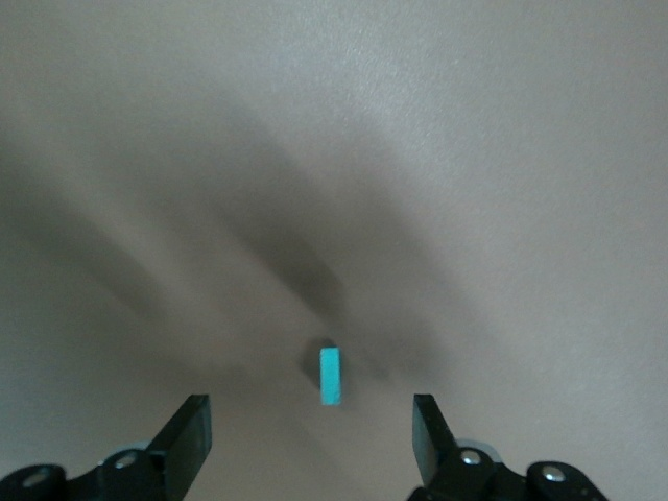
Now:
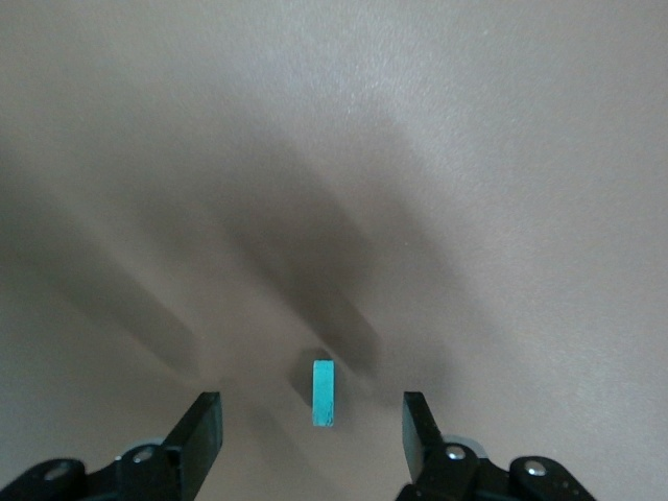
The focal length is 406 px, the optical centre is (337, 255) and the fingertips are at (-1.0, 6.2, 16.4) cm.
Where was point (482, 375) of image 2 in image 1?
[474, 360]
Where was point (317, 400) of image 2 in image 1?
[325, 382]
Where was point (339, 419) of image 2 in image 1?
[345, 398]
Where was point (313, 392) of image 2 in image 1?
[321, 376]
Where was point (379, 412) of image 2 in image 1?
[381, 392]
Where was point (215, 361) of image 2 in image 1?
[221, 344]
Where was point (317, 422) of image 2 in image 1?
[325, 401]
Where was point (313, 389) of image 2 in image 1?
[321, 373]
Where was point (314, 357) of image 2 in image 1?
[320, 344]
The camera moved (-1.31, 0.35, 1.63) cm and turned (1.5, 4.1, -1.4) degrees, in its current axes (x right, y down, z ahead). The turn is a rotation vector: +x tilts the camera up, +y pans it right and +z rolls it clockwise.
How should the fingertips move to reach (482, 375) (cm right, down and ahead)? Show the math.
Match in image 1: (474, 360)
Lens distortion: small
Without the rotation = (474, 360) rotated by (-1.5, -4.1, 1.4) degrees = (441, 372)
Shift in x = 441 - 482 = -41 px
Pixels from centre = 441 - 337 = 104 px
Depth = (focal length × move right - pixels from centre × move ahead) / shift = (406 × (-1.31) - 104 × 1.63) / (-41) = (-531.86 - 169.52) / (-41) = -701.38 / (-41) = 17.1 cm
Right of the camera = (x - centre x) × depth / focal length = (482 - 337) × 17.1 / 406 = 6.1 cm
Down from the camera = (y - centre y) × depth / focal length = (375 - 255) × 17.1 / 406 = 5.1 cm
Offset = (right, down, depth) - fingertips = (6.1, 5.1, 17.1) - (-1.0, 6.2, 16.4) = (7.1, -1.1, 0.7) cm
Would closing now pinch that exact spot? no
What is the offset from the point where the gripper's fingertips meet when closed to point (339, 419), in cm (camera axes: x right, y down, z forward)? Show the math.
Match in image 1: (345, 398)
Lens distortion: small
Without the rotation = (345, 398) rotated by (-1.5, -4.1, 1.4) degrees = (312, 410)
Shift in x = 312 - 339 = -27 px
Pixels from centre = 312 - 337 = -25 px
Depth = (focal length × move right - pixels from centre × move ahead) / shift = (406 × (-1.31) - (-25) × 1.63) / (-27) = (-531.86 - (-40.75)) / (-27) = -491.11 / (-27) = 18.2 cm
Right of the camera = (x - centre x) × depth / focal length = (339 - 337) × 18.2 / 406 = 0.1 cm
Down from the camera = (y - centre y) × depth / focal length = (419 - 255) × 18.2 / 406 = 7.4 cm
Offset = (right, down, depth) - fingertips = (0.1, 7.4, 18.2) - (-1.0, 6.2, 16.4) = (1.1, 1.2, 1.8) cm
Would closing now pinch that exact spot? no
